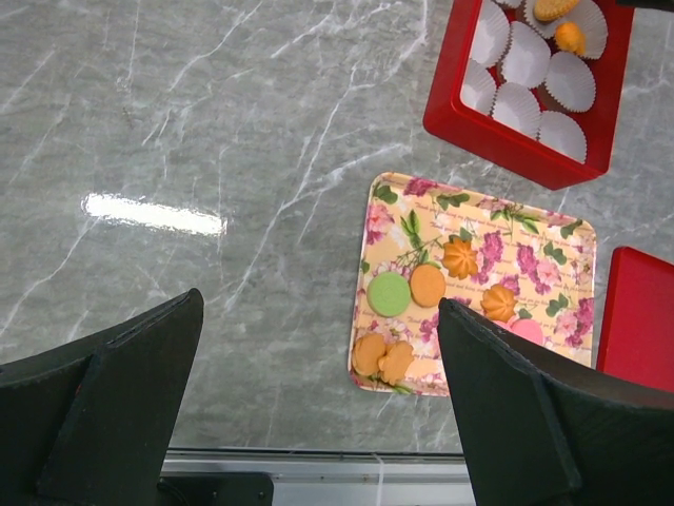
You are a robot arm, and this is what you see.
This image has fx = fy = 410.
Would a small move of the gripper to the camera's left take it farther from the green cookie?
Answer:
Yes
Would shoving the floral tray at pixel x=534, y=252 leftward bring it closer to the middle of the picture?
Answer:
Yes
